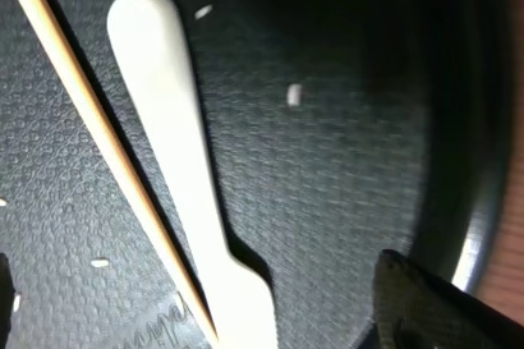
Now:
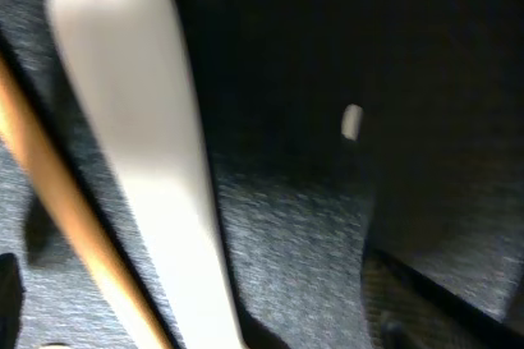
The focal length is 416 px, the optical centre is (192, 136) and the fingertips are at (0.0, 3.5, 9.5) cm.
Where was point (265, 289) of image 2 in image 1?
[245, 215]
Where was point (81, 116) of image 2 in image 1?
[122, 94]
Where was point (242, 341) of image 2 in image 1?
[229, 252]
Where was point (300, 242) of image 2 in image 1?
[267, 179]
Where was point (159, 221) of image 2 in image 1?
[172, 165]
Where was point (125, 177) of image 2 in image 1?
[151, 133]
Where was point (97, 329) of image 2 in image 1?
[130, 247]
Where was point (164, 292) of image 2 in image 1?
[176, 218]
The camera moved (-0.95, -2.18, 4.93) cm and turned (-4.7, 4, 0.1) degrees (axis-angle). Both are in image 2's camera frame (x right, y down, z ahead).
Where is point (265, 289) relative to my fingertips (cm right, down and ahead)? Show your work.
In image 1: (245, 215)
Lens distortion: small
With the camera's turn undone = (245, 215) rotated by (4.7, -4, -0.1) degrees = (215, 180)
Parallax in y = 180 - 289 = -109 px
Pixels from centre = 180 - 136 = 44 px
Depth = (focal length * move down - pixels from centre * move ahead) / parallax = (416 * (-2.18) - 44 * 4.93) / (-109) = (-906.88 - 216.92) / (-109) = -1123.8 / (-109) = 10.3 cm
Right of the camera = (x - centre x) * depth / focal length = (265 - 192) * 10.3 / 416 = 1.8 cm
Down from the camera = (y - centre y) * depth / focal length = (289 - 136) * 10.3 / 416 = 3.8 cm
From the fingertips = (right, down, depth) - fingertips = (1.8, 3.8, 10.3) - (0.0, 3.5, 9.5) = (1.8, 0.3, 0.8) cm
Is that point where the fingertips would close? maybe
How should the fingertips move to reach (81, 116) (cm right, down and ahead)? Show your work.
In image 1: (122, 94)
Lens distortion: small
With the camera's turn undone = (122, 94) rotated by (4.7, -4, -0.1) degrees = (91, 58)
Parallax in y = 58 - 116 = -58 px
Pixels from centre = 58 - 136 = -78 px
Depth = (focal length * move down - pixels from centre * move ahead) / parallax = (416 * (-2.18) - (-78) * 4.93) / (-58) = (-906.88 - (-384.54)) / (-58) = -522.34 / (-58) = 9.0 cm
Right of the camera = (x - centre x) * depth / focal length = (81 - 192) * 9.0 / 416 = -2.4 cm
Down from the camera = (y - centre y) * depth / focal length = (116 - 136) * 9.0 / 416 = -0.4 cm
From the fingertips = (right, down, depth) - fingertips = (-2.4, -0.4, 9.0) - (0.0, 3.5, 9.5) = (-2.4, -3.9, -0.5) cm
Is that point where the fingertips would close? no
